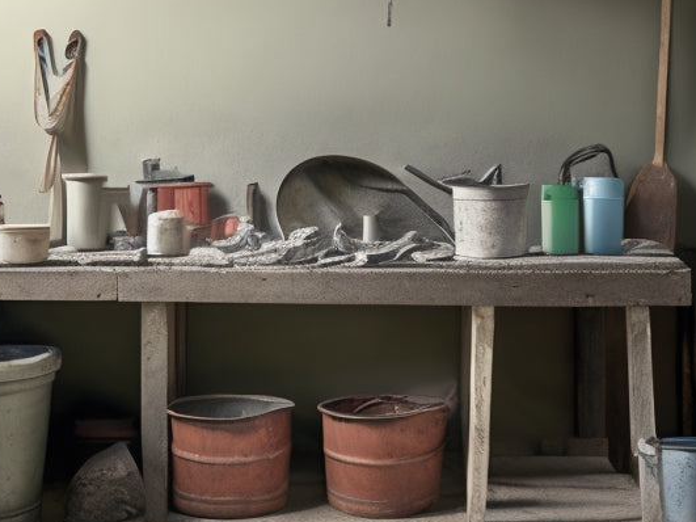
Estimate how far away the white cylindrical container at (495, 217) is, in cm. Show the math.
Edges: (453, 221), (527, 221)
Physical size ≈ 28.9 cm
Size in the image = 527 - 453 = 74 px
Focal length ≈ 1160 px
Depth = focal length * physical size / size in the image = 1160 * 28.9 / 74 = 453.0 cm
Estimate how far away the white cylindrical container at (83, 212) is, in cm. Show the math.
Edges: (84, 172), (88, 251)
Physical size ≈ 32.5 cm
Size in the image = sqrt((88 - 84)^2 + (251 - 172)^2) = 79 px
Depth = focal length * physical size / size in the image = 1160 * 32.5 / 79 = 477.2 cm
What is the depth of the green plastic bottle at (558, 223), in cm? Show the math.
Edges: (560, 183), (560, 255)
Physical size ≈ 29.1 cm
Size in the image = 255 - 183 = 72 px
Depth = focal length * physical size / size in the image = 1160 * 29.1 / 72 = 468.8 cm
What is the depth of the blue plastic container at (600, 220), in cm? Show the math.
Edges: (601, 176), (605, 255)
Physical size ≈ 31.7 cm
Size in the image = sqrt((605 - 601)^2 + (255 - 176)^2) = 79 px
Depth = focal length * physical size / size in the image = 1160 * 31.7 / 79 = 465.5 cm
